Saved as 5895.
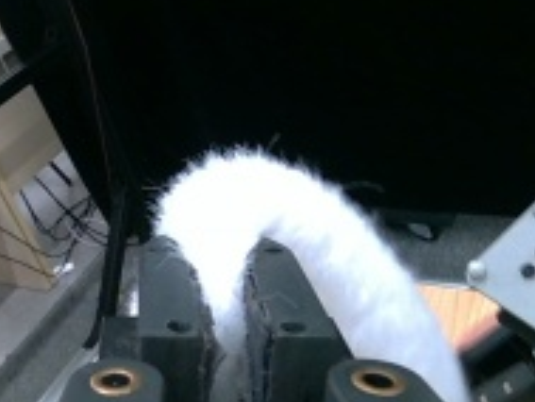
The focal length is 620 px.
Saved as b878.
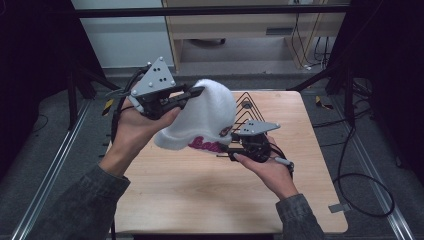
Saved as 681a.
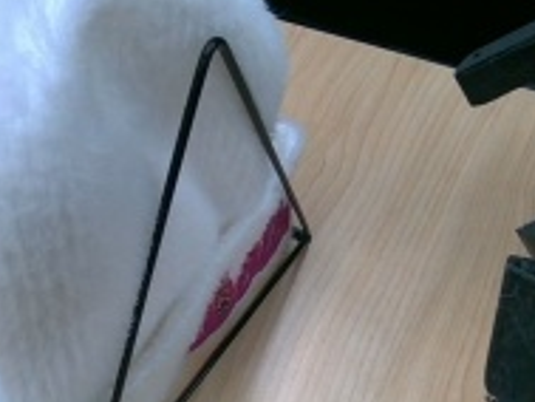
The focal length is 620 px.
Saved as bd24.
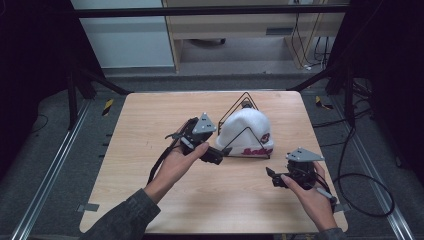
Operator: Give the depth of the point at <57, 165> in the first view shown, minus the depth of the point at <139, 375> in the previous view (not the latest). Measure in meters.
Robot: 2.15m.
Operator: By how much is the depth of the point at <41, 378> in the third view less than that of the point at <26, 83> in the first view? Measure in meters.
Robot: 1.12m.
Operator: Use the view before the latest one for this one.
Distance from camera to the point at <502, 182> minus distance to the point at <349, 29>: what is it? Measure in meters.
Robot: -1.03m.
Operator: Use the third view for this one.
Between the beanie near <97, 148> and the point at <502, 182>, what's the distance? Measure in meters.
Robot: 0.31m.
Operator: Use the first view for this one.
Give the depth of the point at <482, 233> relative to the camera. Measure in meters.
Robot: 1.57m.
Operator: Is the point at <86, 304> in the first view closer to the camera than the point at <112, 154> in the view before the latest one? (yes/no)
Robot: No.
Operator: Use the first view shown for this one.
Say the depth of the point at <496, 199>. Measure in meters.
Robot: 1.50m.
